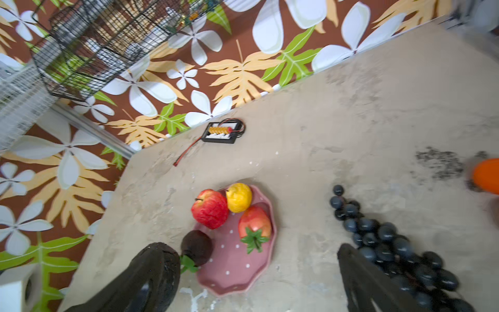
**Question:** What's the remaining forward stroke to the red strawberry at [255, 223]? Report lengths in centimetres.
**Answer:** 15.2

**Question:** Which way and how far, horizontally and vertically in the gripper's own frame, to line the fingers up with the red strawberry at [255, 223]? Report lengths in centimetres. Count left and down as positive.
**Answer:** (-0.9, 13.8)

